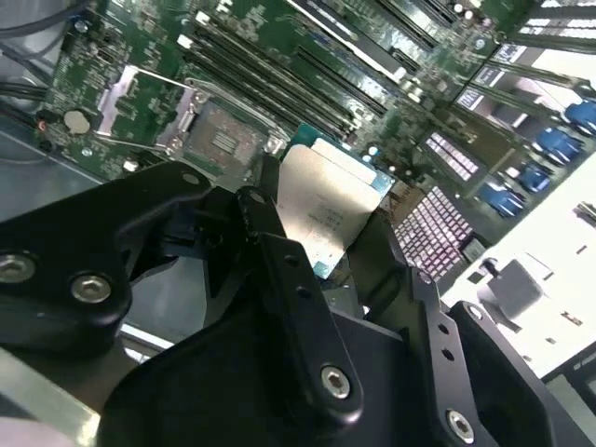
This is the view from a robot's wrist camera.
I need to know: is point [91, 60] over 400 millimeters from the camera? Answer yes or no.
No
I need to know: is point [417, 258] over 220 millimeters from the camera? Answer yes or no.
Yes
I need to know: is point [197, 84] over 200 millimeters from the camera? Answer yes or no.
Yes
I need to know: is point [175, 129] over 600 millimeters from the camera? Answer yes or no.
No
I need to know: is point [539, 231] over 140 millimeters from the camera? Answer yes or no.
Yes
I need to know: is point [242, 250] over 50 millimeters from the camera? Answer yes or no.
Yes
